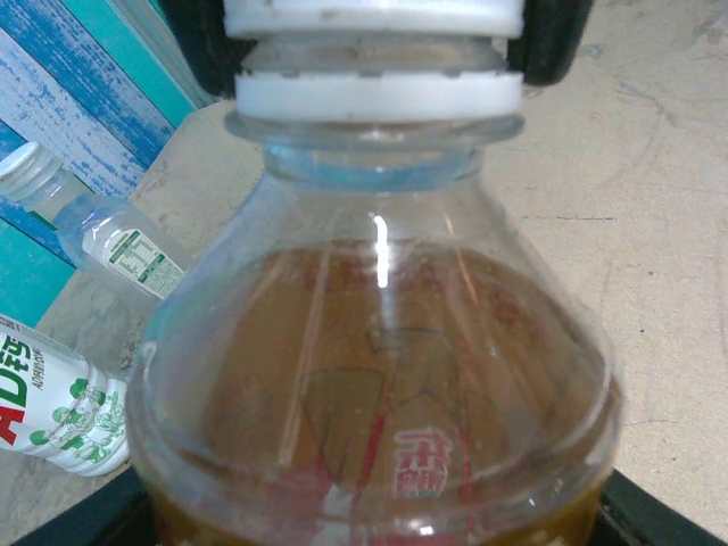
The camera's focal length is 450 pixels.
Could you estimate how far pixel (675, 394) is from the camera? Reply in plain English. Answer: Its depth is about 18.6 cm.
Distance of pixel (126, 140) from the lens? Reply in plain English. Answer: I'd estimate 64.2 cm.
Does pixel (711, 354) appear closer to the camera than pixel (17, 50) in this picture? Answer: Yes.
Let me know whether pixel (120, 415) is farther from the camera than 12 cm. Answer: Yes.
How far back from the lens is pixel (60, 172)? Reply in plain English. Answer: 29.0 cm, roughly.
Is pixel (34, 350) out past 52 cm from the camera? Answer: No.
